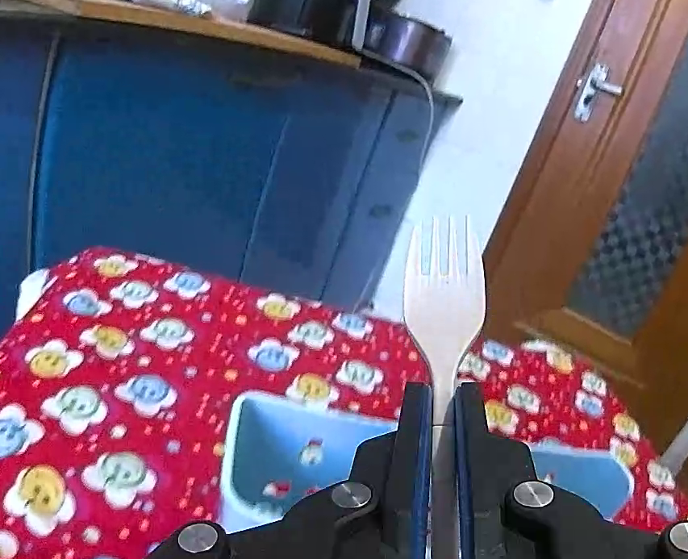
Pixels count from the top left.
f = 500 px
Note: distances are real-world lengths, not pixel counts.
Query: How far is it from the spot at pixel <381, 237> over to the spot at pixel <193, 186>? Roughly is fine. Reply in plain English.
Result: Looks like 86 cm.
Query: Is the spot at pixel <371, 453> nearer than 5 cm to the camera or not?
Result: no
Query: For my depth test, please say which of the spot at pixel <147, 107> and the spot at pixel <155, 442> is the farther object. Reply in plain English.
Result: the spot at pixel <147, 107>
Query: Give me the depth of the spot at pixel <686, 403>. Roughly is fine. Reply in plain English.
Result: Around 127 cm.
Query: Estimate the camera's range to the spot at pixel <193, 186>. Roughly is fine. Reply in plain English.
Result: Its depth is about 76 cm.
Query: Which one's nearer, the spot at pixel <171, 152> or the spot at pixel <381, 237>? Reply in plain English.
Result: The spot at pixel <171, 152>.
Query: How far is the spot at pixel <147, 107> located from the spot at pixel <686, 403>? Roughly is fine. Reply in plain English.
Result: Straight line: 162 cm.
